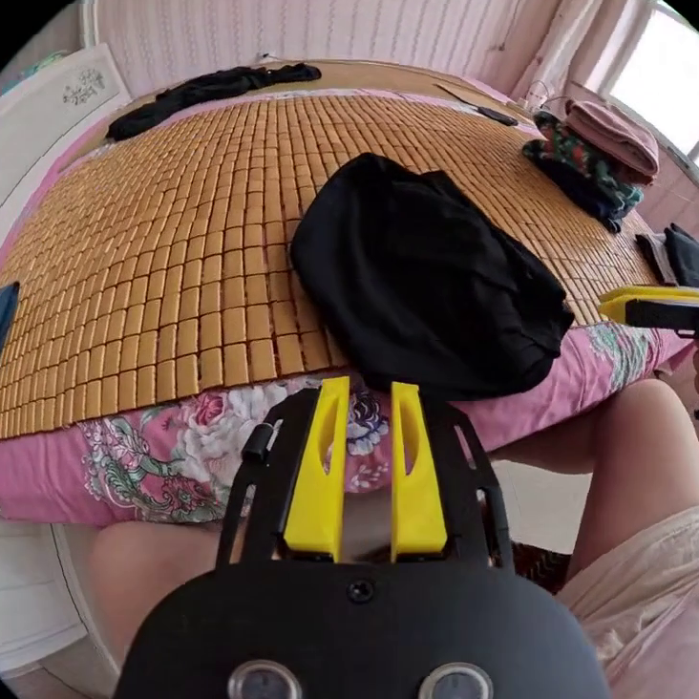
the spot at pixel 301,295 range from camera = 389 millimeters
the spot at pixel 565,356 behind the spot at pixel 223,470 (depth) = 103 millimeters
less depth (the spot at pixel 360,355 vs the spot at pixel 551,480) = the spot at pixel 360,355
